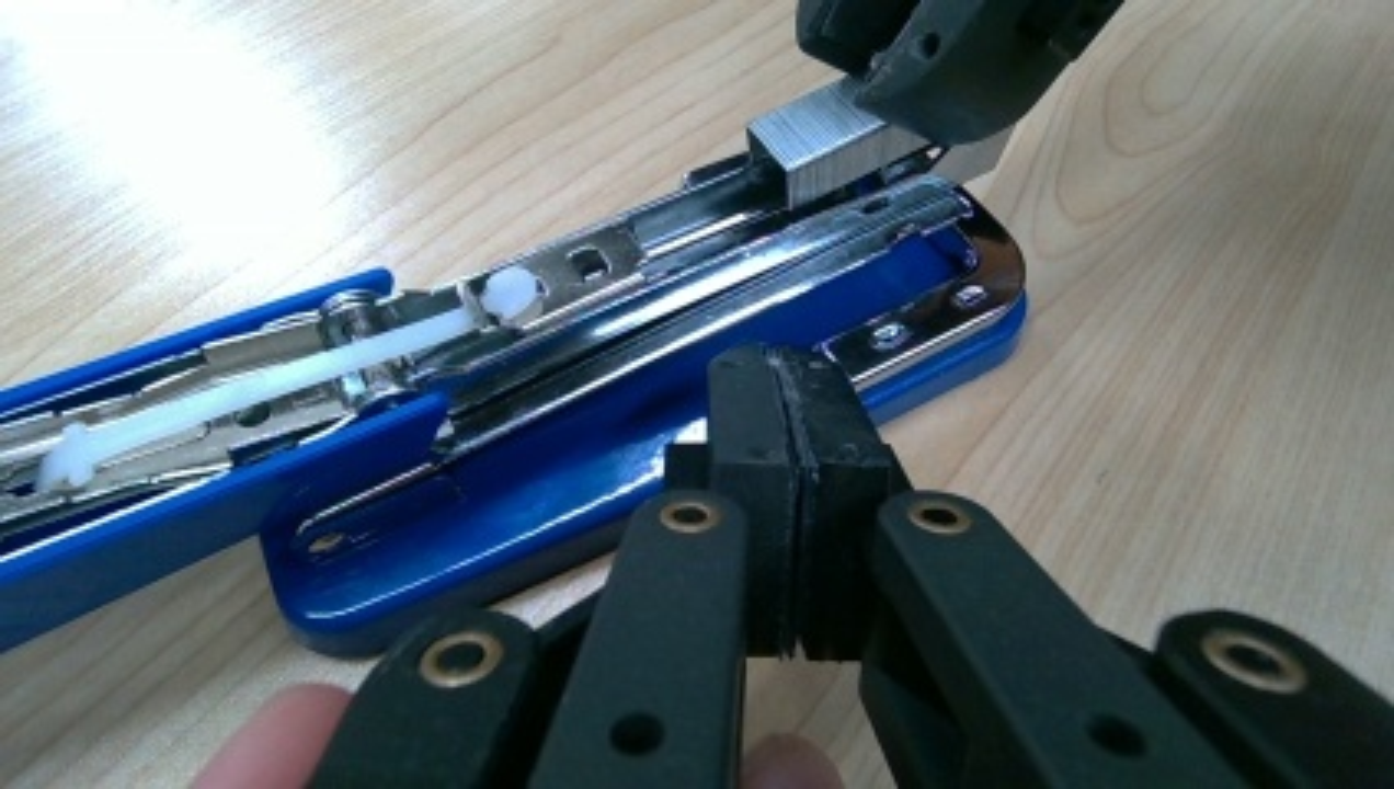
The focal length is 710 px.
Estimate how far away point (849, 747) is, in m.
0.094
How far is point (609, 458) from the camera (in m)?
0.106
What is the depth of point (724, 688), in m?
0.045
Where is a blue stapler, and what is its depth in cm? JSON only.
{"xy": [422, 435], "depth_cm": 9.2}
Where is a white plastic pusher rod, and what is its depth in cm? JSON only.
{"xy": [90, 445], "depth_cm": 8.0}
